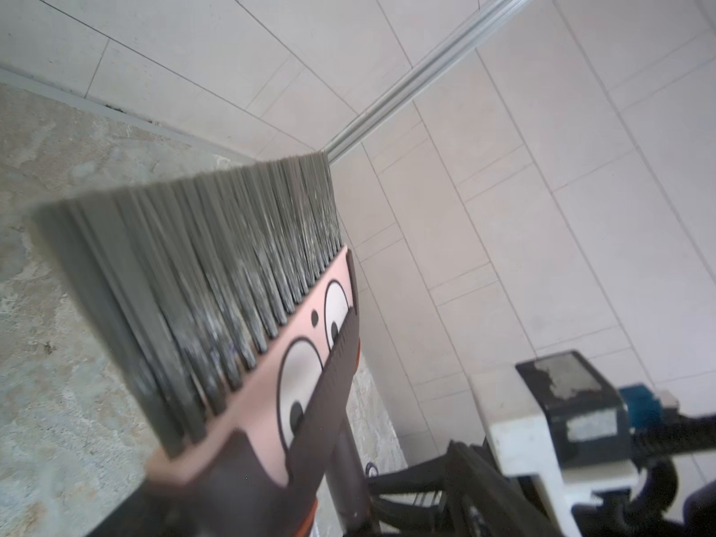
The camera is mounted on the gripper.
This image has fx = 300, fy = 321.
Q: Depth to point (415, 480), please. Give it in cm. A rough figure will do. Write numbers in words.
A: eighteen centimetres
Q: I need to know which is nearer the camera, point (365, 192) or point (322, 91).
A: point (322, 91)
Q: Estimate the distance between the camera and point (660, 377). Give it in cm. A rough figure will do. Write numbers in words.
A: fifty-five centimetres
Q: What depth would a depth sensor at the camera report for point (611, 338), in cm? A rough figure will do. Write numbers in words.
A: fifty-seven centimetres
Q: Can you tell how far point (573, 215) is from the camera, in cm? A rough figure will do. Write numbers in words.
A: fifty-nine centimetres
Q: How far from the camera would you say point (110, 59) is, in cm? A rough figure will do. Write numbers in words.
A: thirty-six centimetres
